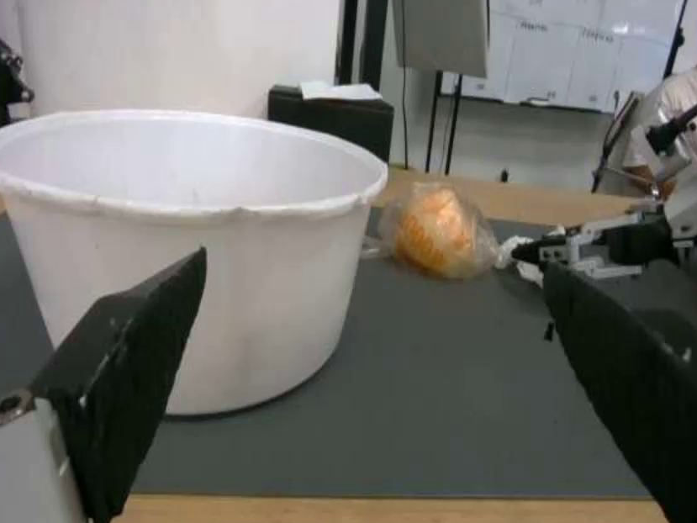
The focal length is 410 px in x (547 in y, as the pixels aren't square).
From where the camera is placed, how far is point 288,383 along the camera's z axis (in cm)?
23.3

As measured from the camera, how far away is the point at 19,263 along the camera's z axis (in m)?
0.317

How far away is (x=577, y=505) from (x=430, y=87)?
279.4 centimetres

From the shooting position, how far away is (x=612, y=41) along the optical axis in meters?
2.767

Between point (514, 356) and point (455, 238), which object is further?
point (455, 238)

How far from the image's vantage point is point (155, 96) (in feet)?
2.373

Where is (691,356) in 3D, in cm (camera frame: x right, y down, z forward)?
(6.7, 1.4, 8.0)

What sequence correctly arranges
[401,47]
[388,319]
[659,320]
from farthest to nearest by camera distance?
[401,47] > [388,319] > [659,320]

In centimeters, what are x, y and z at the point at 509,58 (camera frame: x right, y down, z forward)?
(107.3, -101.2, 272.8)

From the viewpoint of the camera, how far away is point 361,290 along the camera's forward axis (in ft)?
1.169

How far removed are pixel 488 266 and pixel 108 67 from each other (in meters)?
0.681

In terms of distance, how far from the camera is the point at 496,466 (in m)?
0.220

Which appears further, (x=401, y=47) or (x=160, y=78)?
(x=401, y=47)

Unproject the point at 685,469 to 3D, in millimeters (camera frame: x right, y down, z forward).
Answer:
(64, 30, 77)

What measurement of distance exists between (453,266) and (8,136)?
13.19 inches

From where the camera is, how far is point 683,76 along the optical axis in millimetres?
1877

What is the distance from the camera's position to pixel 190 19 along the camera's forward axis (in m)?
0.699

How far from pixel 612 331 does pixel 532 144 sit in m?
3.300

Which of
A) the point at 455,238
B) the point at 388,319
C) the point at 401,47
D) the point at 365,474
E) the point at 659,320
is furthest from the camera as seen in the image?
the point at 401,47

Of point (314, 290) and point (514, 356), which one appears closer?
point (314, 290)

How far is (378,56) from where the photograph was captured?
87.4 cm

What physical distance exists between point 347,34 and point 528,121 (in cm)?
213.0

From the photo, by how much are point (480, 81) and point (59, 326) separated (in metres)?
2.883
